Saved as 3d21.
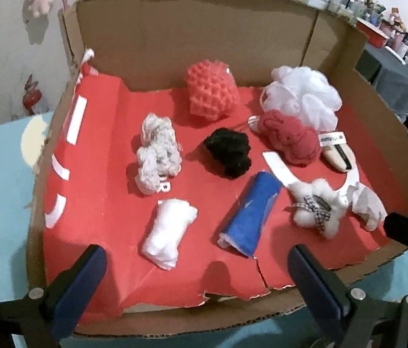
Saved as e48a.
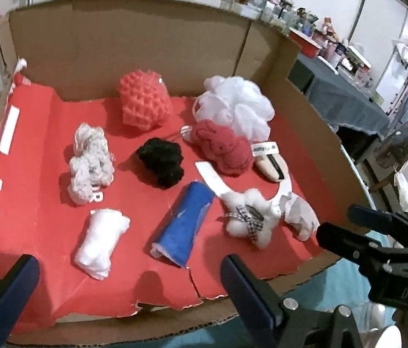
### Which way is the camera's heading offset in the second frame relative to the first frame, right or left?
right

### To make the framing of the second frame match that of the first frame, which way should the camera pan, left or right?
left

